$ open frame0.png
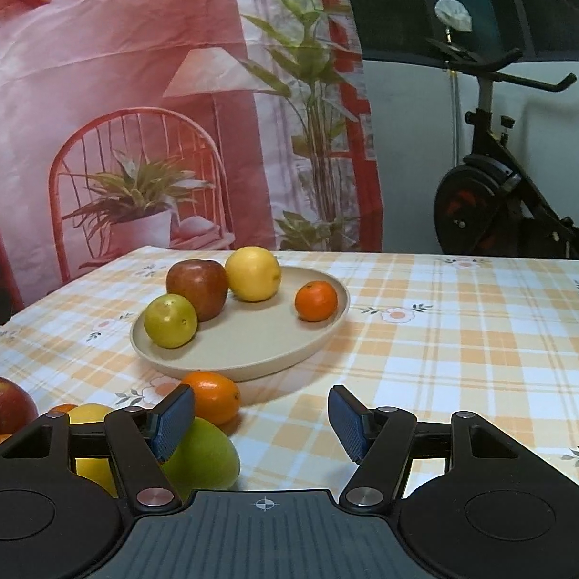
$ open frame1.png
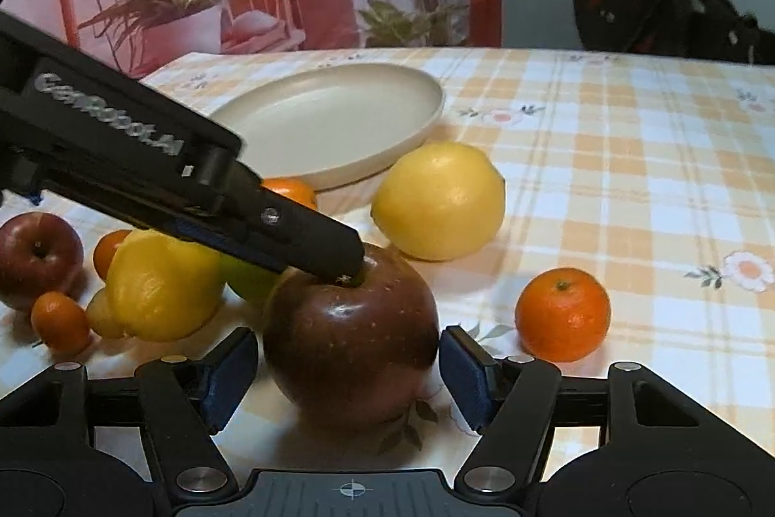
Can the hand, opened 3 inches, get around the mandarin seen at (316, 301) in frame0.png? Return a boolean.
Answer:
true
